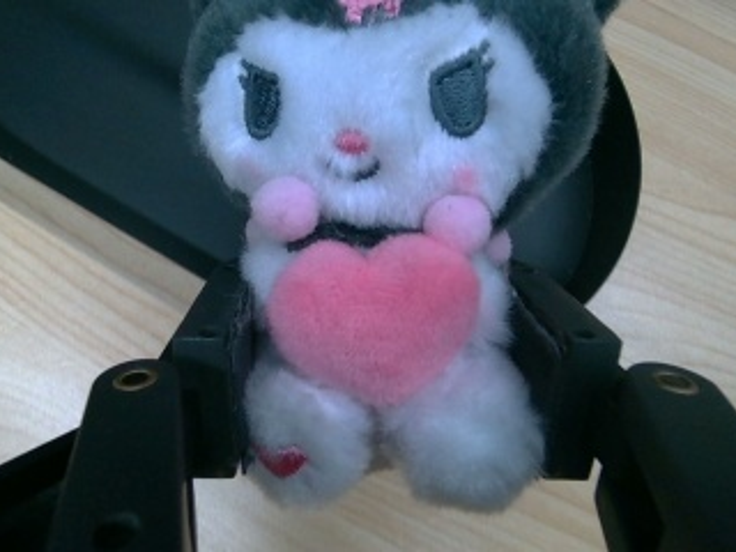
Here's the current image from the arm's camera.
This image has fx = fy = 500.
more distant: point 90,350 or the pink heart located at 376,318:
Point 90,350
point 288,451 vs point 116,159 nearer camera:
Point 288,451
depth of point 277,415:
0.068 m
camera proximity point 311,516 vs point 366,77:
Point 366,77
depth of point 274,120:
0.070 m
